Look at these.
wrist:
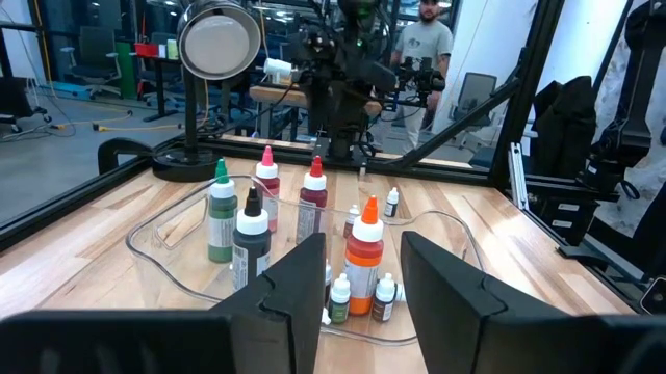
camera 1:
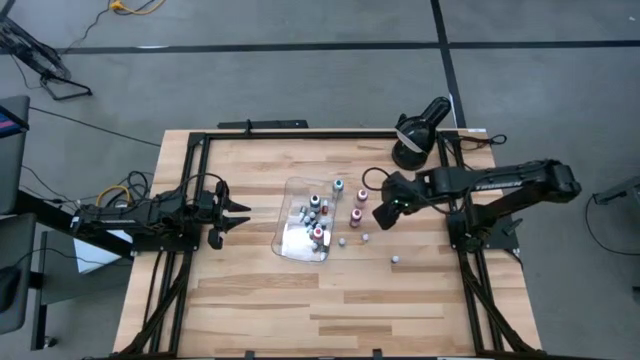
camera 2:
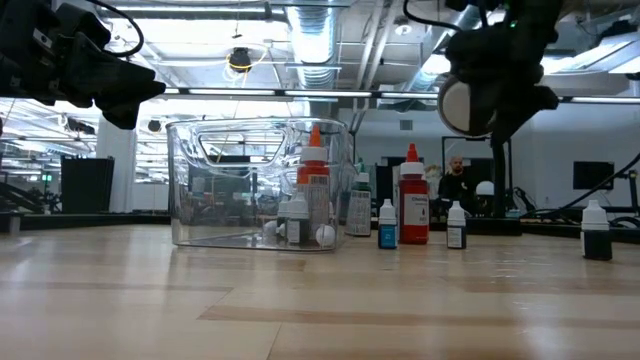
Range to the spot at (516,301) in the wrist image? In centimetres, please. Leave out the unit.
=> 6
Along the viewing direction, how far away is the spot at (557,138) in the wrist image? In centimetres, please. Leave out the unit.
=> 208
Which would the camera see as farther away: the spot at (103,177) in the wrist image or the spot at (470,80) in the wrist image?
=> spot at (470,80) in the wrist image
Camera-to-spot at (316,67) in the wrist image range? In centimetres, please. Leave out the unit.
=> 48
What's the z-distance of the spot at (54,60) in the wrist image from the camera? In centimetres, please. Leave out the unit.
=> 393
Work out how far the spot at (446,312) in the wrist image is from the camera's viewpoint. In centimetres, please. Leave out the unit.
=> 7
